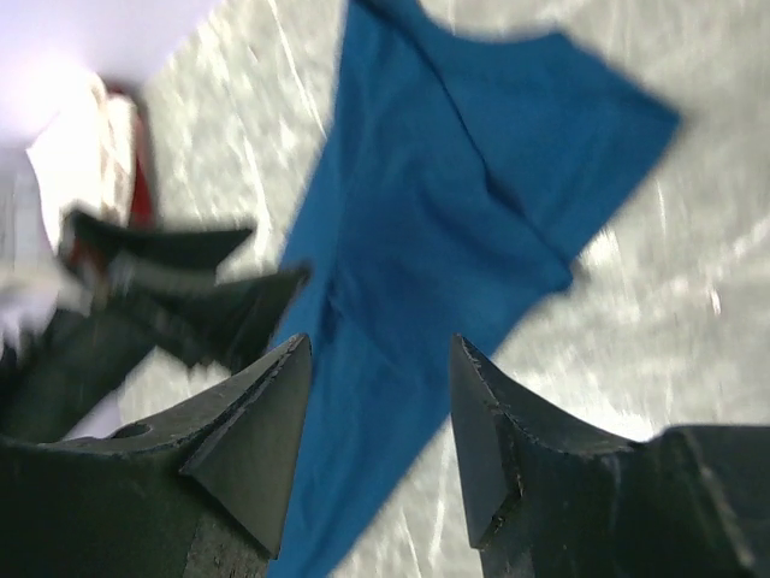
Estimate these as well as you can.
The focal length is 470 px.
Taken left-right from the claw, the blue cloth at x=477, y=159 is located 63 mm to the right.
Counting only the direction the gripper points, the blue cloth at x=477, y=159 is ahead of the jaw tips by 207 mm.
